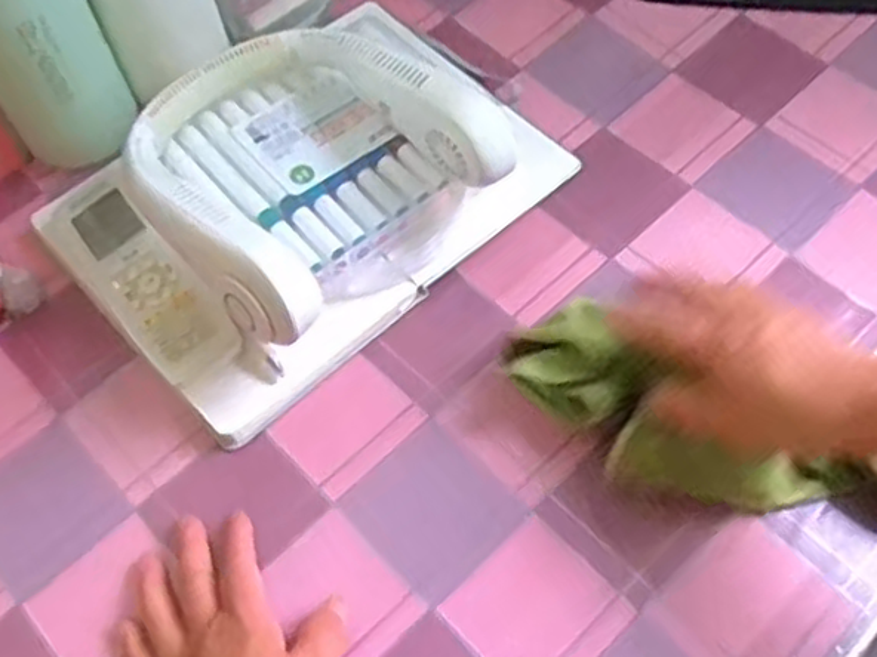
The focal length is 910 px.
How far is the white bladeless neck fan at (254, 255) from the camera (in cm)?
53.6
